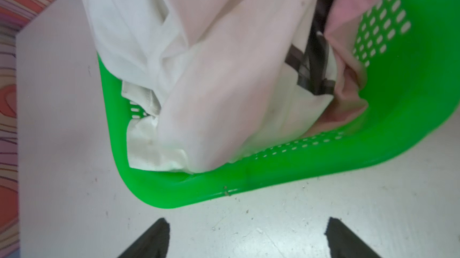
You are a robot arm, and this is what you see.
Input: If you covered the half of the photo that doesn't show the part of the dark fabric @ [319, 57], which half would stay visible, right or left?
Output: right
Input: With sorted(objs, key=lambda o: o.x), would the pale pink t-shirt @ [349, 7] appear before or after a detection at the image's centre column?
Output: after
